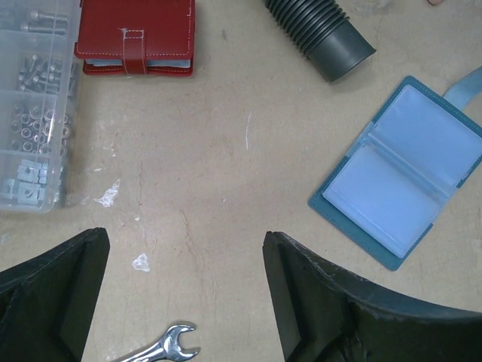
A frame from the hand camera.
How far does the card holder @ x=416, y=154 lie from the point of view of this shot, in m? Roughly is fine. about 0.30m
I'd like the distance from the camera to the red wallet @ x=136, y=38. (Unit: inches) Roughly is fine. about 11in
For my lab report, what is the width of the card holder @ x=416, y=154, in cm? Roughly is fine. about 10cm
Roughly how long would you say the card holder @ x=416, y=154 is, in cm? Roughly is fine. about 16cm
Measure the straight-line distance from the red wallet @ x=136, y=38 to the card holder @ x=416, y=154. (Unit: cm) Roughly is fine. about 28cm
